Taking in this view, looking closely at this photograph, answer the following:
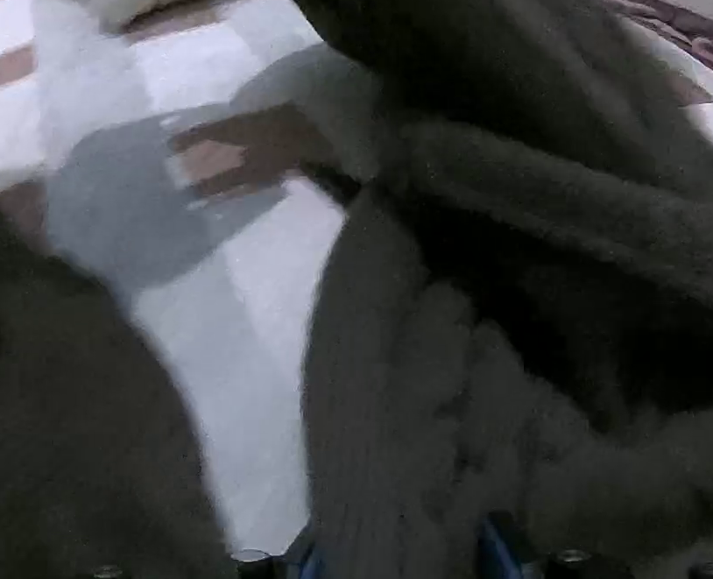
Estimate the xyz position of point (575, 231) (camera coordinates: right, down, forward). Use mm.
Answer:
(53, -15, 153)

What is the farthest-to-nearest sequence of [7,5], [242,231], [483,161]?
[7,5], [242,231], [483,161]

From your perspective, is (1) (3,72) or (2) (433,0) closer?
(2) (433,0)

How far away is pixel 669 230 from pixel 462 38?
90mm

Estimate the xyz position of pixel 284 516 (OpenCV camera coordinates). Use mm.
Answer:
(-21, 63, 173)

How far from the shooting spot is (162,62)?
380mm

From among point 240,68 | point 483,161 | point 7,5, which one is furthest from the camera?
point 7,5

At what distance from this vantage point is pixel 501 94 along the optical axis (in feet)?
0.624

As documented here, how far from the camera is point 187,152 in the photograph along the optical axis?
305 millimetres

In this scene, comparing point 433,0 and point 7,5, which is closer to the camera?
point 433,0

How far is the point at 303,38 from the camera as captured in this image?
0.400 meters

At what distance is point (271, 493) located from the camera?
179mm

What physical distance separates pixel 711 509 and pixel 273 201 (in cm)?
20.9

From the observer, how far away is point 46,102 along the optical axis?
0.351 meters

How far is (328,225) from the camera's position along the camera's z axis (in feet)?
0.871

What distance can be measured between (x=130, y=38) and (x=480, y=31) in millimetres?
314

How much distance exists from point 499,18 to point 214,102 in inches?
7.76

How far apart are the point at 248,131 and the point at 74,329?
16.6 cm

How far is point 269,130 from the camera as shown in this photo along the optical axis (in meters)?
0.317

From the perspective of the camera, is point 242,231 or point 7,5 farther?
point 7,5

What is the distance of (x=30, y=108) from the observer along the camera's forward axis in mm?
349

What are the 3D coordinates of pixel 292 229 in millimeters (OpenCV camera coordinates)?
(-26, -25, 264)

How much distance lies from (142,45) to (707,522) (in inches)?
16.55
